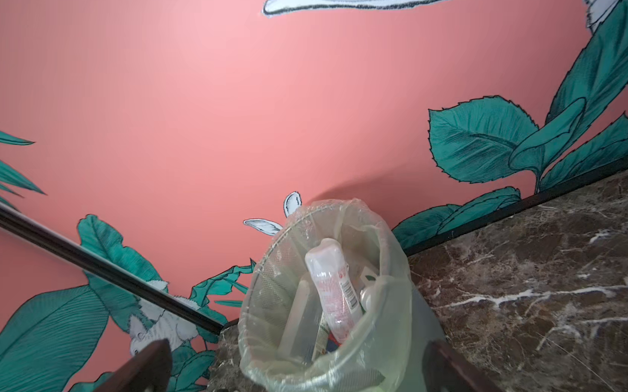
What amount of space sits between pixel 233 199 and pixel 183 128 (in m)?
0.176

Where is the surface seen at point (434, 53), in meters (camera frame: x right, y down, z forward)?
(0.179, -0.200, 0.409)

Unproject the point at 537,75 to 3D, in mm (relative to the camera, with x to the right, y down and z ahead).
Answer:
(339, -172, 425)

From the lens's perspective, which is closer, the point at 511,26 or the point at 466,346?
the point at 511,26

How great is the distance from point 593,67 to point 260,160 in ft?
1.800

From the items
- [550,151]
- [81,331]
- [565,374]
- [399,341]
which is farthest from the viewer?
[81,331]

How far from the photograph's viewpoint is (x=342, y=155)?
1.691ft

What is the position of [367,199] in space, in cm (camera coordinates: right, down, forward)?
(11.6, 1.1, 57.6)

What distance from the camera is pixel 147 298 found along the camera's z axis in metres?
0.768

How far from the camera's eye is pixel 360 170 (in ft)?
1.753

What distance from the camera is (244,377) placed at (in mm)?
686

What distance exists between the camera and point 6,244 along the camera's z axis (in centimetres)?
56.8

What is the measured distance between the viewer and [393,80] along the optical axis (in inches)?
17.06

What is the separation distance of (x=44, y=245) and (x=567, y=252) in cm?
115.2

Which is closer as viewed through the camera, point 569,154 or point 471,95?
point 471,95

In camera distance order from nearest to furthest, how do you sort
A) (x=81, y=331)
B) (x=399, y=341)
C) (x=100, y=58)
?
(x=399, y=341)
(x=100, y=58)
(x=81, y=331)

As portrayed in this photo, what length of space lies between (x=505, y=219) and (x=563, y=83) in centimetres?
23.4

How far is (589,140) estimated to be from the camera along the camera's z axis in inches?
19.29

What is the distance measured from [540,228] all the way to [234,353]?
834 millimetres

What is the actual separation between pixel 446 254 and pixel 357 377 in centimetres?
37.7

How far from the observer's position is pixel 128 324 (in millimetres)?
701

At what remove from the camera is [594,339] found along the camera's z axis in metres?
0.366

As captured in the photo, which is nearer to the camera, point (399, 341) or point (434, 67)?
point (399, 341)
